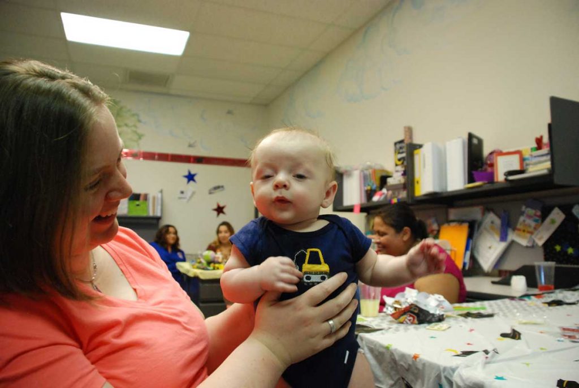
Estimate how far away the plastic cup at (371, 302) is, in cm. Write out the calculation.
Opposite edges: (369, 285), (367, 317)
True span ≈ 14.5 cm
Span in the image = sqrt((369 - 367)^2 + (317 - 285)^2) = 32 px
Focal length ≈ 400 px
Depth = focal length * true span / span in the image = 400 * 14.5 / 32 = 181.2 cm
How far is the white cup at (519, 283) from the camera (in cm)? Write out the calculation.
Opposite edges: (519, 275), (519, 294)
True span ≈ 11.9 cm
Span in the image = 294 - 275 = 19 px
Depth = focal length * true span / span in the image = 400 * 11.9 / 19 = 250.5 cm
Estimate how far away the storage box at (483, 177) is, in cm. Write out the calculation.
Opposite edges: (472, 176), (493, 176)
True span ≈ 14.6 cm
Span in the image = 493 - 472 = 21 px
Depth = focal length * true span / span in the image = 400 * 14.6 / 21 = 278.1 cm
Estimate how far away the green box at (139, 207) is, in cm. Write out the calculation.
Opposite edges: (127, 208), (148, 208)
True span ≈ 33.1 cm
Span in the image = 148 - 127 = 21 px
Depth = focal length * true span / span in the image = 400 * 33.1 / 21 = 630.5 cm
